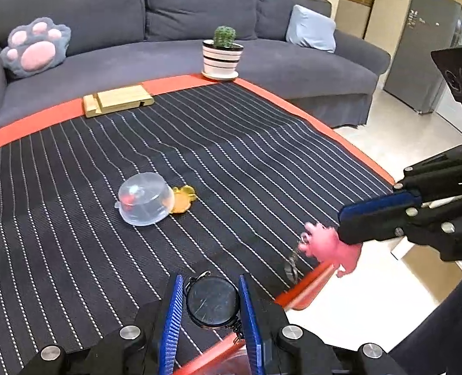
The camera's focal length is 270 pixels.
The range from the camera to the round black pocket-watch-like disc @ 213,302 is 10.8cm.
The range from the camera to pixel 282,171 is 36.0cm.
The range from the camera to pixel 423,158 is 166.7cm.
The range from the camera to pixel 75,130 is 37.0cm.
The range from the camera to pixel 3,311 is 15.2cm.
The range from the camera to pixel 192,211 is 28.1cm.
